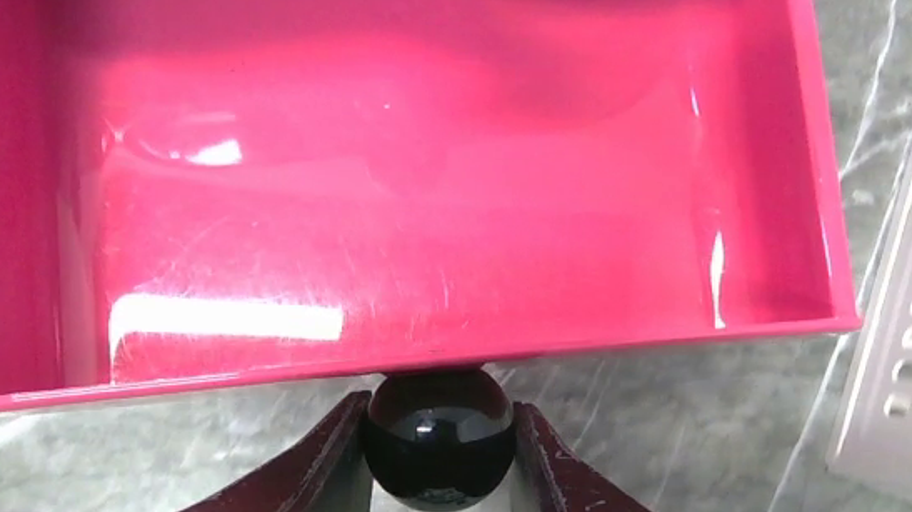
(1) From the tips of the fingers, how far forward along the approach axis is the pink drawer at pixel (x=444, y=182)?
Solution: 46 millimetres.
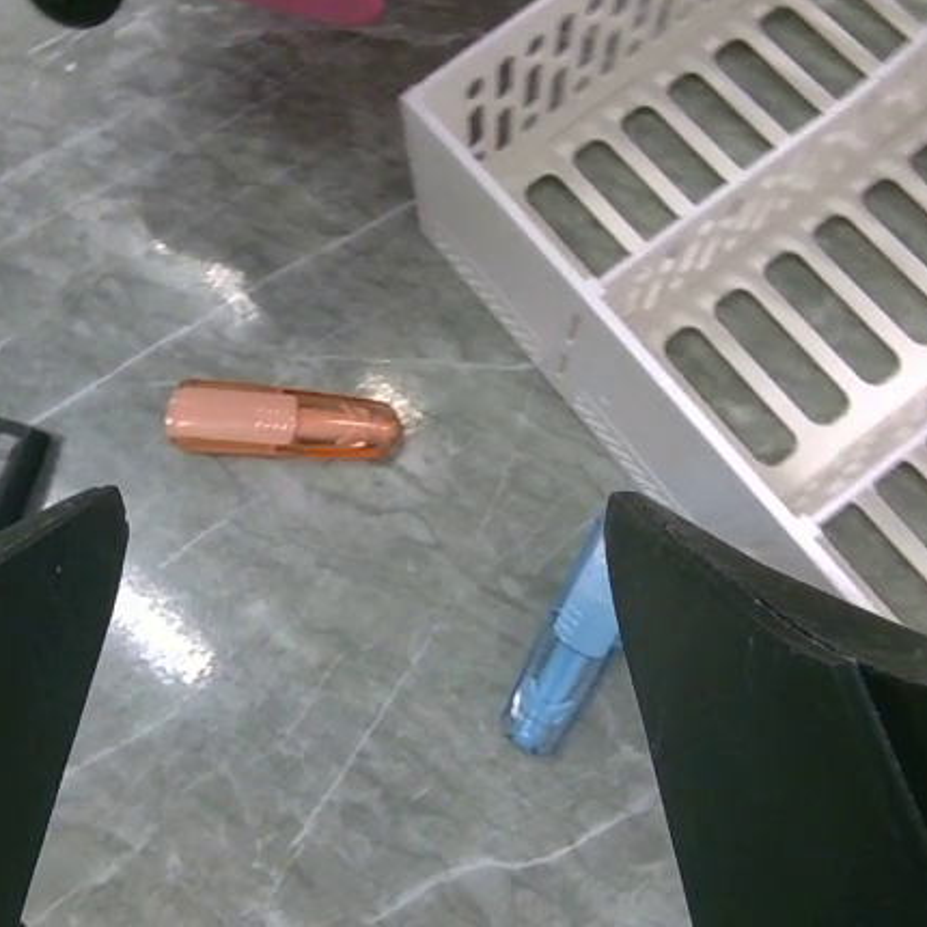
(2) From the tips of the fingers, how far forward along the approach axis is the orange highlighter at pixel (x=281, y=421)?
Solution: 110 millimetres.
